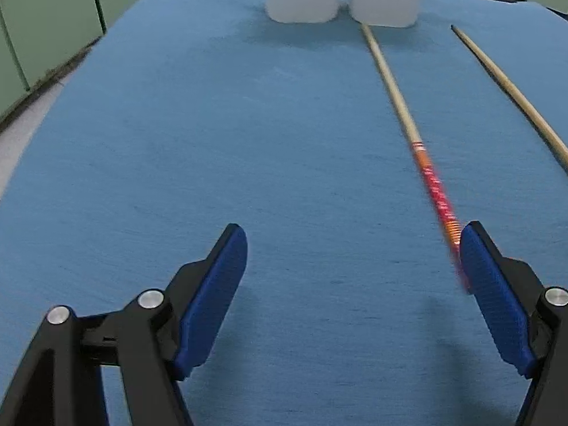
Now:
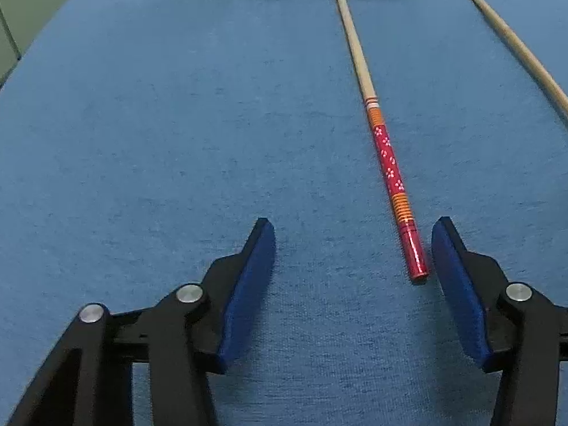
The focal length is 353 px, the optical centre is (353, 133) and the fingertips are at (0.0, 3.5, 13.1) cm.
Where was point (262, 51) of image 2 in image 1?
[313, 99]
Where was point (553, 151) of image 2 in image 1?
[554, 191]
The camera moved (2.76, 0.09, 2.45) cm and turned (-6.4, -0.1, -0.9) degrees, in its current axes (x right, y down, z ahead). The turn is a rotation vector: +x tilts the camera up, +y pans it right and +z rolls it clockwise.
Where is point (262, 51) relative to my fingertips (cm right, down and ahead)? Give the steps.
Same point in image 1: (313, 99)
Lens distortion: too large to triangulate
Depth by eye ≈ 19.4 cm
Right of the camera ≈ -5.2 cm
Down from the camera ≈ -4.7 cm
Offset = (right, down, depth) - fingertips = (-5.2, -4.7, 19.4) - (0.0, 3.5, 13.1) = (-5.2, -8.2, 6.3) cm
Between the fingers? no
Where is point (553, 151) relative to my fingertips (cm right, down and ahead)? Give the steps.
Same point in image 1: (554, 191)
Lens distortion: too large to triangulate
Depth by eye ≈ 16.6 cm
Right of the camera ≈ 10.7 cm
Down from the camera ≈ 1.0 cm
Offset = (right, down, depth) - fingertips = (10.7, 1.0, 16.6) - (0.0, 3.5, 13.1) = (10.7, -2.5, 3.5) cm
Between the fingers? no
